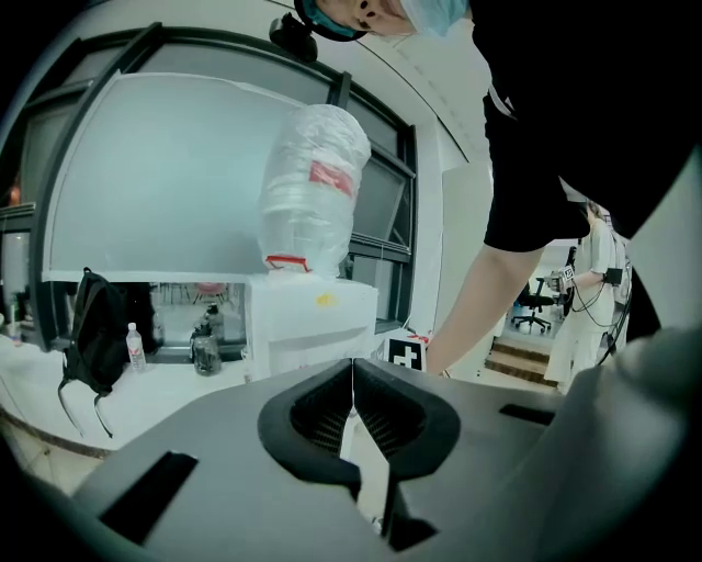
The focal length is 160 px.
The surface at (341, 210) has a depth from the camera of 40.4 centimetres.
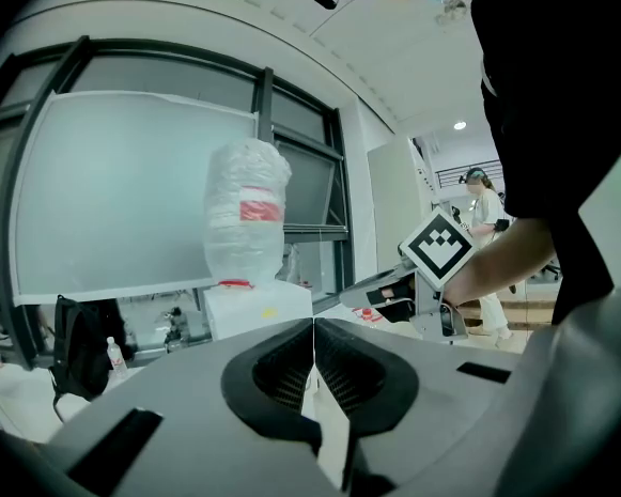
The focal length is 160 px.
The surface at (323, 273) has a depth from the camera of 187.8 centimetres.
